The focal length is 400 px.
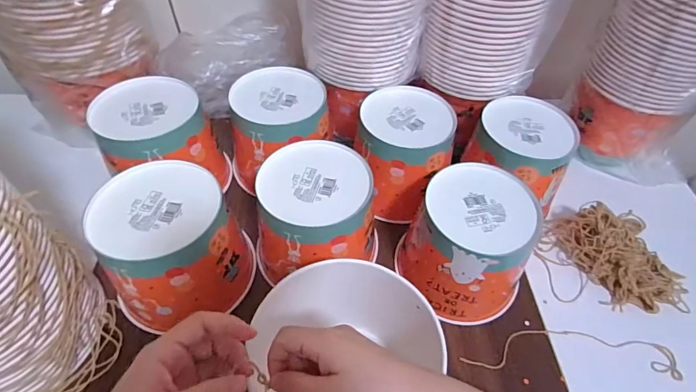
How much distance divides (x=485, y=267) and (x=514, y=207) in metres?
0.09

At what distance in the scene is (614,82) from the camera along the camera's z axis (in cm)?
55.8

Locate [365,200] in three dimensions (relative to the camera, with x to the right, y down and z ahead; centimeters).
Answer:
(2.1, 0.5, 44.6)

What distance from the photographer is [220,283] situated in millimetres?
471

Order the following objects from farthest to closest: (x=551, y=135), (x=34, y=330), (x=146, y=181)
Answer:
(x=551, y=135) → (x=146, y=181) → (x=34, y=330)

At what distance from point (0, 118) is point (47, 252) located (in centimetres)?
49.1

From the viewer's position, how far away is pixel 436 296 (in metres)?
0.48

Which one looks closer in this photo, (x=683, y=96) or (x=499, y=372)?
(x=499, y=372)

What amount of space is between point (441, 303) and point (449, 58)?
326mm

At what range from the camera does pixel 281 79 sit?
0.59m

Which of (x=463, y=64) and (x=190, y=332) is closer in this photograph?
(x=190, y=332)

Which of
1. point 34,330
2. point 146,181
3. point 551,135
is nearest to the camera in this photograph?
point 34,330

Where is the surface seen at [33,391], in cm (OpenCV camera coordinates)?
(-30.7, 19.2, 42.2)

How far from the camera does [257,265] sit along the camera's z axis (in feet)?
1.76

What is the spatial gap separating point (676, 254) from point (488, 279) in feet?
1.70

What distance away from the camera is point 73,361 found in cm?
45.1

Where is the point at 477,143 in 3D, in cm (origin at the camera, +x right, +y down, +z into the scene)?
(18.2, -7.4, 55.0)

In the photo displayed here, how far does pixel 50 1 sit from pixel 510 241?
0.60 metres

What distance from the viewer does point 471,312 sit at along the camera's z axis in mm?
476

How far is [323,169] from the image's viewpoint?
0.48 m

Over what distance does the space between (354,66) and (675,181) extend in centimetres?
58.5

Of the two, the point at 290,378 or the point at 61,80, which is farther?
the point at 61,80

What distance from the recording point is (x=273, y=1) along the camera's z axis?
2.096 ft
